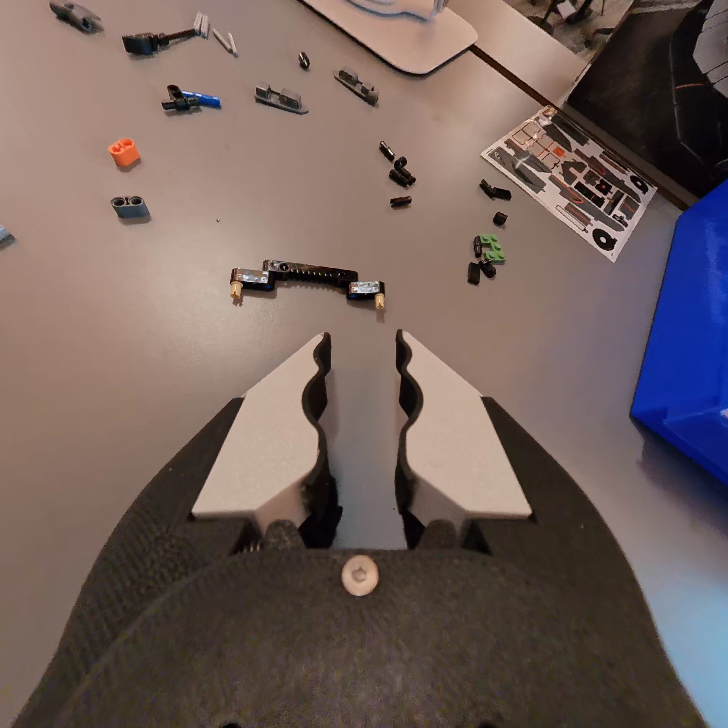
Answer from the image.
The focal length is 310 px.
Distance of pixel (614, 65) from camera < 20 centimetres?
No

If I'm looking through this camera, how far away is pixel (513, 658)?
4.1 centimetres

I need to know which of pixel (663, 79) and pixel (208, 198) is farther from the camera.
Pixel (663, 79)

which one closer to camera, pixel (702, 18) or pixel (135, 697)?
Pixel (135, 697)

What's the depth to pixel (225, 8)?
26.4 centimetres

